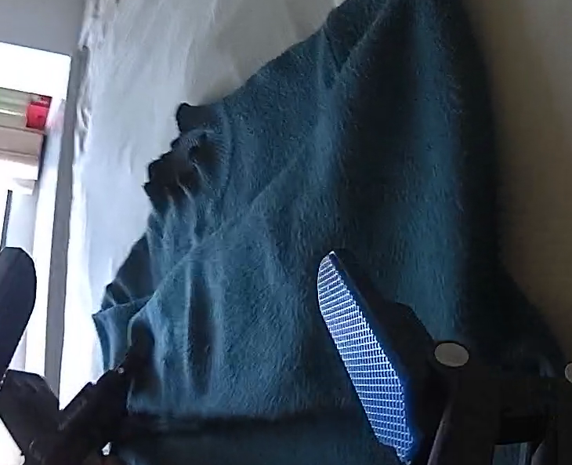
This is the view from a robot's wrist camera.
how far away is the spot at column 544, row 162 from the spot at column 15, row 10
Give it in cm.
I'd say 265.3 centimetres.
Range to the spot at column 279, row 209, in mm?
That's 260 millimetres.
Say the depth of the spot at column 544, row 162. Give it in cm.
Approximately 14.4 centimetres.
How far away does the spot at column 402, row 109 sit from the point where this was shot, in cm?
Somewhere near 19.2 centimetres.
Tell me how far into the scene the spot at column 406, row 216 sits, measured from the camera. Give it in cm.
Maybe 18.9 centimetres.
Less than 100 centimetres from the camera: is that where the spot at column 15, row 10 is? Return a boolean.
false
